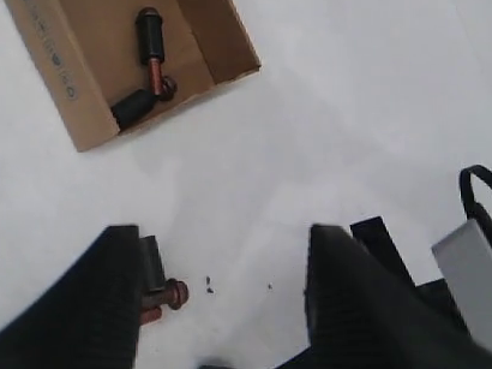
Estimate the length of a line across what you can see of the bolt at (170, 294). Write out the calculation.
True size: about 2.7 cm
Edges: (151, 293), (189, 295)
Size in the image = sqrt((189 - 151)^2 + (295 - 293)^2) = 38 px
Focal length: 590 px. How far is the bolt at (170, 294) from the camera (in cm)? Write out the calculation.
Distance from the camera = focal length * true size / size in the image = 590 * 2.7 / 38 = 41.9 cm
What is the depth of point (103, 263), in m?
0.097
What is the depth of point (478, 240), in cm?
24.7
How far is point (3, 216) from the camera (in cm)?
34.1
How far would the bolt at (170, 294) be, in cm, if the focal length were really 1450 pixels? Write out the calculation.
Distance from the camera = focal length * true size / size in the image = 1450 * 2.7 / 38 = 103.0 cm
